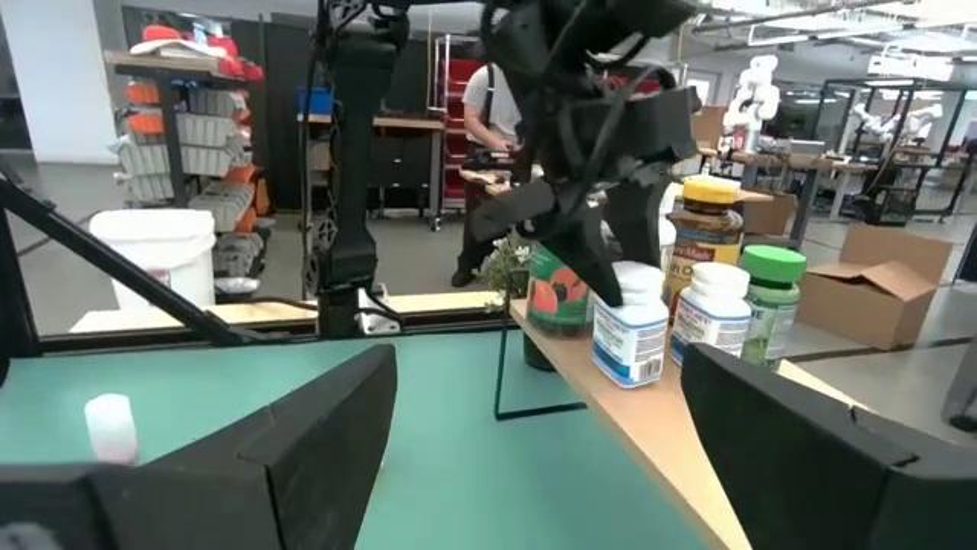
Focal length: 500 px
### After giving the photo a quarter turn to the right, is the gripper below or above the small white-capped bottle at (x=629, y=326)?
Above

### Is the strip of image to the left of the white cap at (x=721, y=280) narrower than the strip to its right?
No

